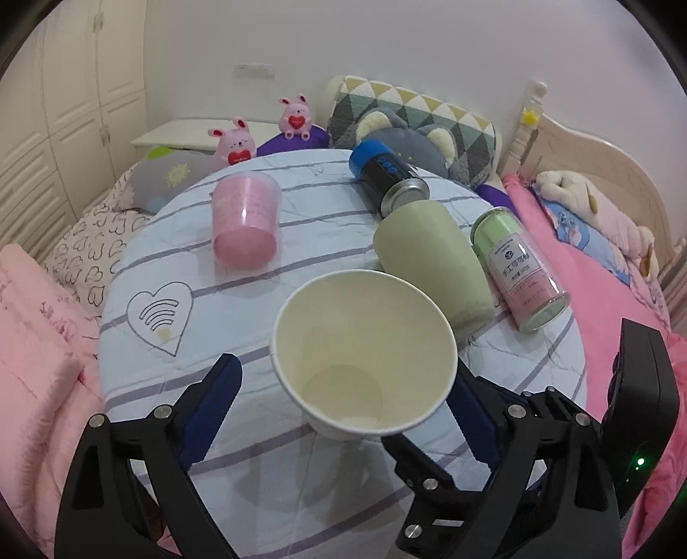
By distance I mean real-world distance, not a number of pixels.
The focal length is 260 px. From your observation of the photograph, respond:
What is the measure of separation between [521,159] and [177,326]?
133.4 centimetres

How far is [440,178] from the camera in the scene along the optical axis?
41.8cm

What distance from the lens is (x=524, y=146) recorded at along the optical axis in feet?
2.741

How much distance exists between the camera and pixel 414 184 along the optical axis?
264mm

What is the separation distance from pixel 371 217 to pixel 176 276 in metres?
0.216

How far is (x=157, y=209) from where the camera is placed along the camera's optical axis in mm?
836

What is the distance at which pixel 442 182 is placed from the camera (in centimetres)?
40.7

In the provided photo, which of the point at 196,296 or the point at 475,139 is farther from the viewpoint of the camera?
the point at 475,139

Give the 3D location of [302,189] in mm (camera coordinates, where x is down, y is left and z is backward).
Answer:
(-117, 44, -316)

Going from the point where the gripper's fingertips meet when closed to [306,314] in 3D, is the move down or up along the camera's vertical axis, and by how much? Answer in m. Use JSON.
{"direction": "up", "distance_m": 0.021}

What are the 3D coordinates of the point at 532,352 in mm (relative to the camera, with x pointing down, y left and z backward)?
(69, -192, -203)

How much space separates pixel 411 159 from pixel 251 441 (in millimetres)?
877

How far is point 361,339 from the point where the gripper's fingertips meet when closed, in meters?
0.015

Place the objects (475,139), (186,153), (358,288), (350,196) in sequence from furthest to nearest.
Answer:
(186,153)
(475,139)
(350,196)
(358,288)

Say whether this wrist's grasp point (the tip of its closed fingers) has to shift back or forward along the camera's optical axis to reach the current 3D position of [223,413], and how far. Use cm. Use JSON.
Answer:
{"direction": "back", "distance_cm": 4.2}

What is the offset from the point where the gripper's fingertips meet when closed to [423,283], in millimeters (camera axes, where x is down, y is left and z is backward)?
(-35, -60, -49)

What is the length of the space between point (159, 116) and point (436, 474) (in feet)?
6.762

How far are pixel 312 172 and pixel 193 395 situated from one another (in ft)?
1.100

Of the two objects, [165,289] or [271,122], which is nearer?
[165,289]

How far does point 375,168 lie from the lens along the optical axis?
288mm

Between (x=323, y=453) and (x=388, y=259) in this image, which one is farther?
(x=388, y=259)

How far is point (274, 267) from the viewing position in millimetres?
225

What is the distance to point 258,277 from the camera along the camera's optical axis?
0.705 ft

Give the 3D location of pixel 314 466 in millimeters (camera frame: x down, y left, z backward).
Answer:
(108, 14, -129)

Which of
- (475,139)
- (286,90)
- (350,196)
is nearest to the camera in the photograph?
(350,196)

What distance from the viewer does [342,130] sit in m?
0.896

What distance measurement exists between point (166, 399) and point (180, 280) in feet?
0.336
